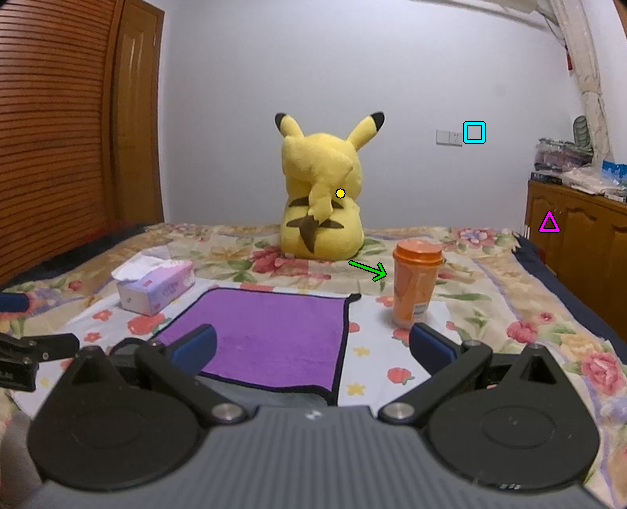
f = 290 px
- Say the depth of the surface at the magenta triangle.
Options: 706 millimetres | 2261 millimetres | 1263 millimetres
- 1263 millimetres
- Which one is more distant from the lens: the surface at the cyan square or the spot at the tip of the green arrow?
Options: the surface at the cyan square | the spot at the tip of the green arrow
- the surface at the cyan square
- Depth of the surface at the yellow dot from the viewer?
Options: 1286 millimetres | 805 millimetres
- 805 millimetres
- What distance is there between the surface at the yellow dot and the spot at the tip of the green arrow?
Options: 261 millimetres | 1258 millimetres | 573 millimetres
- 261 millimetres
